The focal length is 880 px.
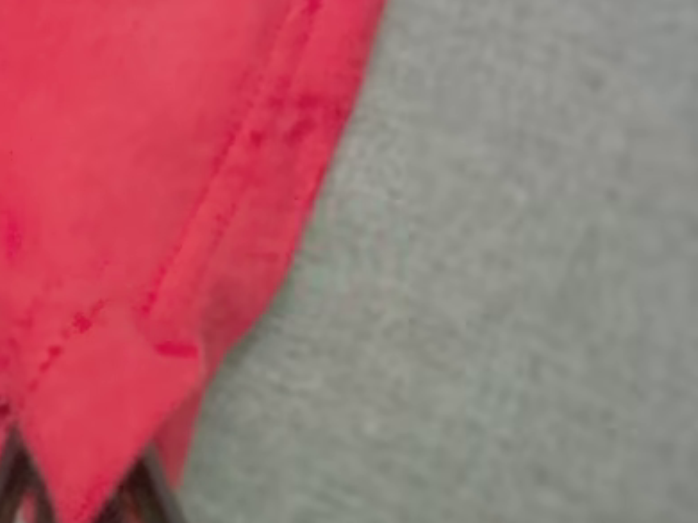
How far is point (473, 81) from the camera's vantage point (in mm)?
169

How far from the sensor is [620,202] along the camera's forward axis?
167 mm

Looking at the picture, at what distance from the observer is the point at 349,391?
5.52 inches

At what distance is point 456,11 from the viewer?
0.573ft

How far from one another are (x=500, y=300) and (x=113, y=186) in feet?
0.210

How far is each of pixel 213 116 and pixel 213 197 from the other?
1.5cm

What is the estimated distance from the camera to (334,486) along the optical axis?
13.4cm

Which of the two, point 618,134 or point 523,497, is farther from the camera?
point 618,134

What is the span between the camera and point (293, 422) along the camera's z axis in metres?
0.136

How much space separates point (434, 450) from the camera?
14.1cm

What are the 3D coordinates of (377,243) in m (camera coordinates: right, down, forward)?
(0.004, -0.003, 0.151)

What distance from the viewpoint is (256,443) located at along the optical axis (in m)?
0.133

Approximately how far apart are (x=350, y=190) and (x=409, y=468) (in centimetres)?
4.6

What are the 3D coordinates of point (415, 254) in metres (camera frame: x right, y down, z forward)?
(0.010, -0.001, 0.153)

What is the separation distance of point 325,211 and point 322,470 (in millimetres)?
43

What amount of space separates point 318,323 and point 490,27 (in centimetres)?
6.6

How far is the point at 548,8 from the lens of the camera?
181 millimetres

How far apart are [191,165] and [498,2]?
0.068 metres

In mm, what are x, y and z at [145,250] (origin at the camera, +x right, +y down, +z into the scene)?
(-30, -2, 134)
